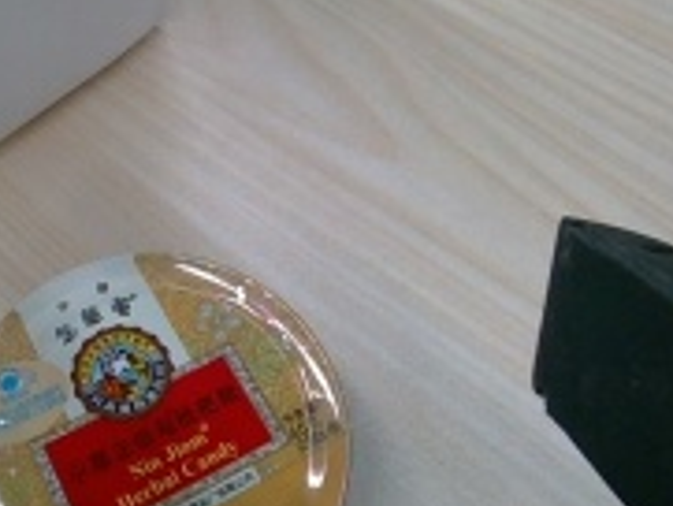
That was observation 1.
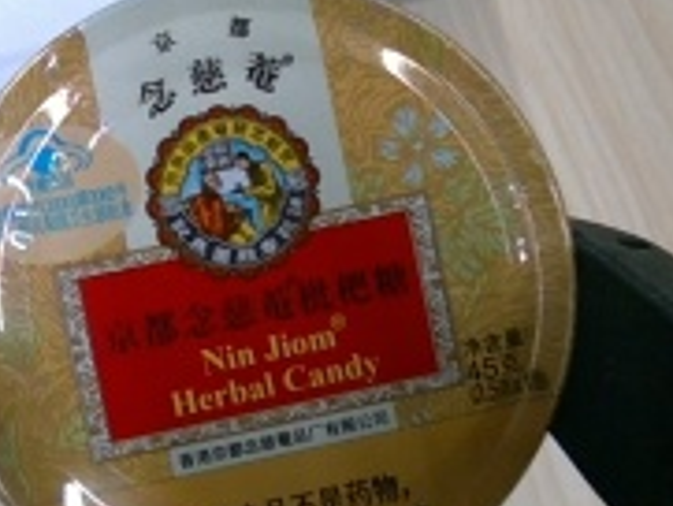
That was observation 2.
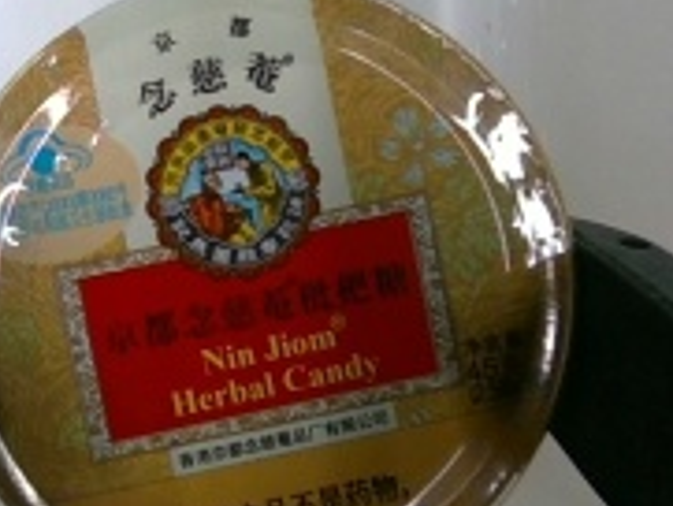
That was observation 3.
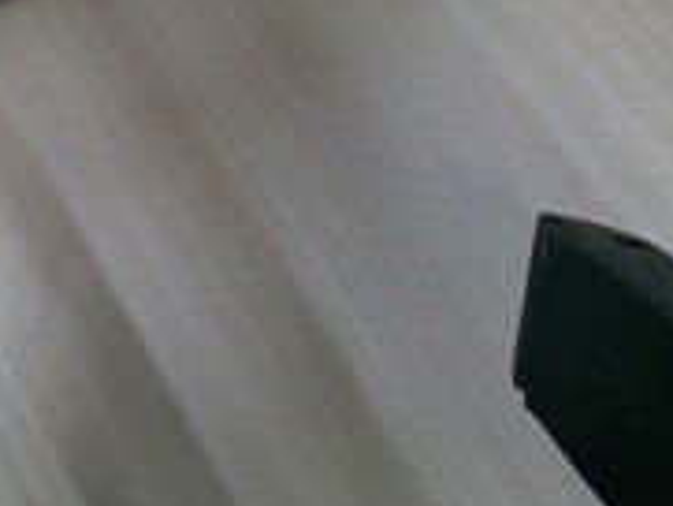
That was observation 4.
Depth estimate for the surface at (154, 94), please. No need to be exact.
It's 14 cm away.

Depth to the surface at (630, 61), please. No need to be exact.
Depth: 16 cm.

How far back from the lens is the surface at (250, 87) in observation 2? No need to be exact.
The depth is 8 cm.

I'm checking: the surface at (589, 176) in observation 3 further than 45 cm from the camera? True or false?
False

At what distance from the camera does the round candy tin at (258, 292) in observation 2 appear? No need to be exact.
That's 8 cm.

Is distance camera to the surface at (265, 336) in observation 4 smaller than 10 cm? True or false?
False

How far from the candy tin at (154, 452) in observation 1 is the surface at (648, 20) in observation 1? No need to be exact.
Estimated: 19 cm.

